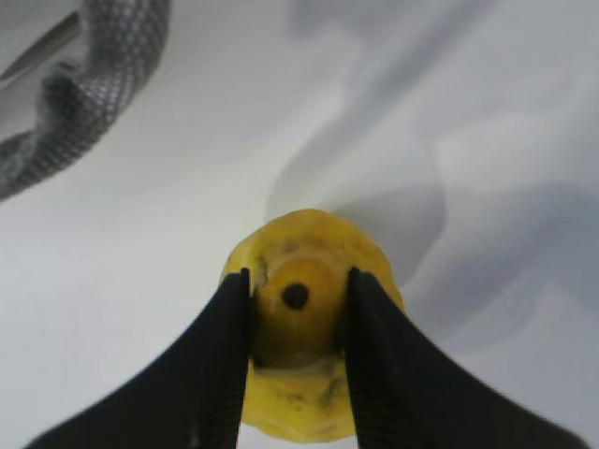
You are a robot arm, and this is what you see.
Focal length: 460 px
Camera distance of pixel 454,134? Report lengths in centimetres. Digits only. 18.3
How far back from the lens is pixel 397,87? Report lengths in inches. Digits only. 7.2
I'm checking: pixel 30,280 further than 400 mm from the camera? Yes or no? no
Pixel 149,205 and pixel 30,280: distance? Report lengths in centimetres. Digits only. 6.6
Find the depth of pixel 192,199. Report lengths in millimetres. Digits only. 196
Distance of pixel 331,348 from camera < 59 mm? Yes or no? no
